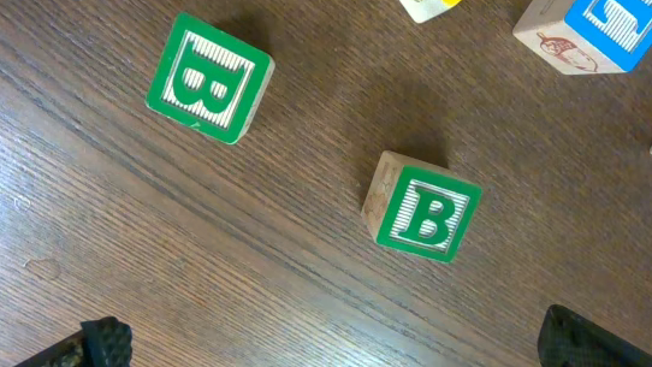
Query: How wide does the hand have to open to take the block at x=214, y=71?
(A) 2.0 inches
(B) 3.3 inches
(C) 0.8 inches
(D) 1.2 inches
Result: D
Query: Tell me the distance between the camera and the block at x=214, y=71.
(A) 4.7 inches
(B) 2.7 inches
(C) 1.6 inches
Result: A
